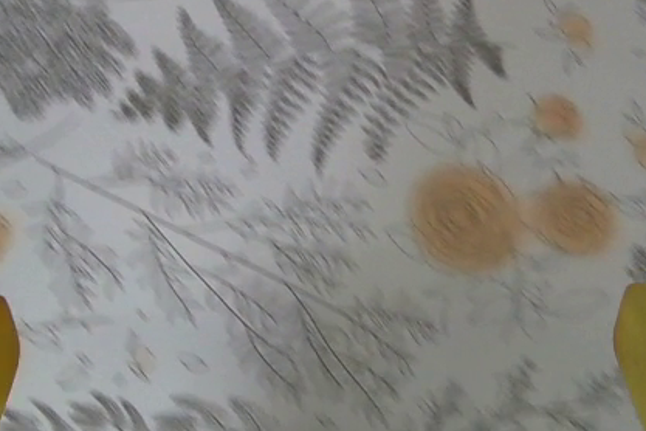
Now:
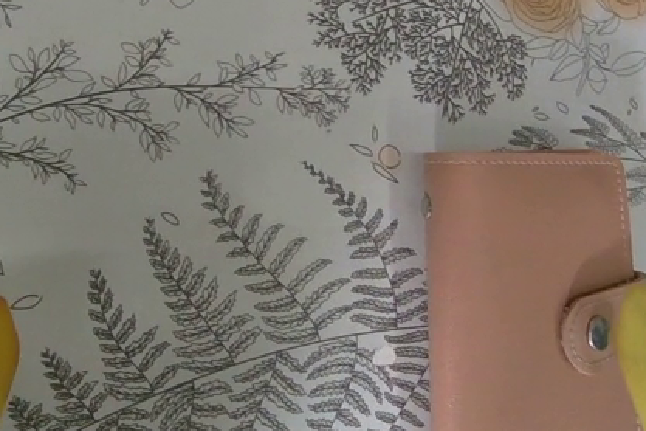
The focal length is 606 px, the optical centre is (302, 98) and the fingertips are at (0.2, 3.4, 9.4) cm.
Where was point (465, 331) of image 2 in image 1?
out of view
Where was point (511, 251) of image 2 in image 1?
out of view
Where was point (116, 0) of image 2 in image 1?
[483, 339]
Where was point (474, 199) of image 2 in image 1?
out of view
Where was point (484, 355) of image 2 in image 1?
out of view
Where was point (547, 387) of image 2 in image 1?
out of view
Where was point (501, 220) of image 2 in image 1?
out of view
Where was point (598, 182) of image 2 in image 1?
out of view
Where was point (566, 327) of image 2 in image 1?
out of view
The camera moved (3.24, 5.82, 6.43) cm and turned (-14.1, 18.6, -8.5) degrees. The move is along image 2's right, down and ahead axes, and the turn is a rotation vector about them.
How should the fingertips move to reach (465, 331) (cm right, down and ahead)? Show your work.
Match in image 1: out of view, so can't triangulate
Estimated depth ≈ 16.6 cm
Right of the camera = (x - centre x) × depth / focal length = (465 - 302) × 16.6 / 606 = 4.5 cm
Down from the camera = (y - centre y) × depth / focal length = (331 - 98) × 16.6 / 606 = 6.4 cm
Offset = (right, down, depth) - fingertips = (4.5, 6.4, 16.6) - (0.2, 3.4, 9.4) = (4.3, 3.0, 7.2) cm
Would the fingertips close on that exact spot? no
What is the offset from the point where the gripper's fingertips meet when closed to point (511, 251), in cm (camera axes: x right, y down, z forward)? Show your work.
Match in image 1: out of view, so can't triangulate
Estimated depth ≈ 17.1 cm
Right of the camera = (x - centre x) × depth / focal length = (511 - 302) × 17.1 / 606 = 5.9 cm
Down from the camera = (y - centre y) × depth / focal length = (251 - 98) × 17.1 / 606 = 4.3 cm
Offset = (right, down, depth) - fingertips = (5.9, 4.3, 17.1) - (0.2, 3.4, 9.4) = (5.7, 0.9, 7.7) cm
Would the fingertips close on that exact spot? no
